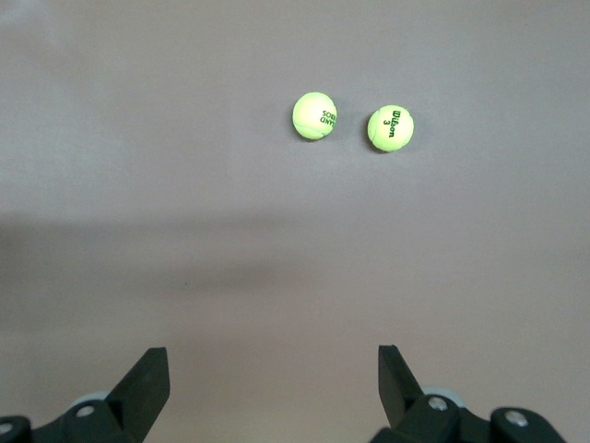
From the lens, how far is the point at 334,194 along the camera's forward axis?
0.598 meters

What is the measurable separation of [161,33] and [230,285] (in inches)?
16.88

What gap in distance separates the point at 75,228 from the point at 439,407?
26.32 inches

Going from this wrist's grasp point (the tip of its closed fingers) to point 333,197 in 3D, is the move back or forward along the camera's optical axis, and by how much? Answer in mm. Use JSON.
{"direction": "forward", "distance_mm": 435}

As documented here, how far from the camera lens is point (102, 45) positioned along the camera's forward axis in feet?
1.875

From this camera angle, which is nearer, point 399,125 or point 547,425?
point 547,425

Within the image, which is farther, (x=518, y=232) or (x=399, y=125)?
(x=518, y=232)

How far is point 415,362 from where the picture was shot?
0.638 meters

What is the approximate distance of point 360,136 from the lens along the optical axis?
22.95 inches

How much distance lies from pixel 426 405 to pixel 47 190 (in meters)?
0.693

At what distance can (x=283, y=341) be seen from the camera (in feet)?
2.092

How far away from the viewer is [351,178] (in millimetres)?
593

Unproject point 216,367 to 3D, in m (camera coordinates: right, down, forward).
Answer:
(-0.148, 0.264, 0.648)

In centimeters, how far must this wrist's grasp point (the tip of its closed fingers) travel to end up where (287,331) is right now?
48.9

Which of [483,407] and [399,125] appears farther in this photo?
[483,407]

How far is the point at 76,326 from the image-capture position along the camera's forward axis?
64.1 cm

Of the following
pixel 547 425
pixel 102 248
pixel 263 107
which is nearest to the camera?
pixel 547 425

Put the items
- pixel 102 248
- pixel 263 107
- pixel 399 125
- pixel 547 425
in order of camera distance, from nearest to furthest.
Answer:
1. pixel 547 425
2. pixel 399 125
3. pixel 263 107
4. pixel 102 248

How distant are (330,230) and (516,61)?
39.9 cm

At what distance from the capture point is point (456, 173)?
588 mm

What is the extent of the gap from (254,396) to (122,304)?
0.293m

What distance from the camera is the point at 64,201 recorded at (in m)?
0.608

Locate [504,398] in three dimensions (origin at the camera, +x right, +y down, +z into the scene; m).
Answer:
(0.378, 0.320, 0.644)

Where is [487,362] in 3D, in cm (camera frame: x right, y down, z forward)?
(34.1, 25.0, 63.5)

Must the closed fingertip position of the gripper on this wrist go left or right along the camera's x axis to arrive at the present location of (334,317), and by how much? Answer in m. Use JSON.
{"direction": "right", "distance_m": 0.076}

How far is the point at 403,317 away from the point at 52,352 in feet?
2.105

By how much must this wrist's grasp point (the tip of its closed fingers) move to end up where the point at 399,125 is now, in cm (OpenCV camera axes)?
(16.2, -20.3, 36.3)
